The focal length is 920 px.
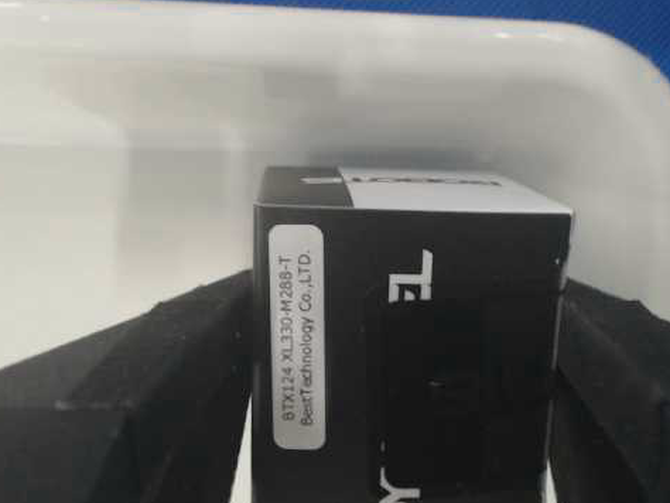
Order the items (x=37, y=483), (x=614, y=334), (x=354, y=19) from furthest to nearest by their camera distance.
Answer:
(x=354, y=19)
(x=614, y=334)
(x=37, y=483)

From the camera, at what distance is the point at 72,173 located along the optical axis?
17.8cm

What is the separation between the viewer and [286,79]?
0.161m

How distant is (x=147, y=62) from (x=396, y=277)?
60 mm

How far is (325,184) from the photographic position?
149 millimetres

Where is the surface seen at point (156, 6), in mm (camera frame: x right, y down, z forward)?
(-29, -39, 150)

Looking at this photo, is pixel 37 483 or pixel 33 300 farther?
pixel 33 300

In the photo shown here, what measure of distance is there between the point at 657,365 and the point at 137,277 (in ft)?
0.357

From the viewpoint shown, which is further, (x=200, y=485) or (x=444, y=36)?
(x=444, y=36)

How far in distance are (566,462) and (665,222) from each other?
55mm

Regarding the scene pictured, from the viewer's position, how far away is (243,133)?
174 millimetres

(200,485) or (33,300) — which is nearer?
(200,485)

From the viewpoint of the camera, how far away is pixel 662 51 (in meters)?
0.195

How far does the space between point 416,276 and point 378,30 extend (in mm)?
47

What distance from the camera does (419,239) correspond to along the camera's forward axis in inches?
5.09

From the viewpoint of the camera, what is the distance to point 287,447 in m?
0.136

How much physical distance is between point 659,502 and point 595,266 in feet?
0.297

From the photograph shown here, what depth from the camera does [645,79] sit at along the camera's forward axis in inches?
6.32

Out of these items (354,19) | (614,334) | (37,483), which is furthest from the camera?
(354,19)

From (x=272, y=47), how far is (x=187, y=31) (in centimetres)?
1.4

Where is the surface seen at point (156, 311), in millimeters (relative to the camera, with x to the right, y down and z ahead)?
(-25, 8, 129)

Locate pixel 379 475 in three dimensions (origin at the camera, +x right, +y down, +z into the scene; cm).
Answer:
(0.7, 3.4, 13.7)

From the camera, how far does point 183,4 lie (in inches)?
5.96
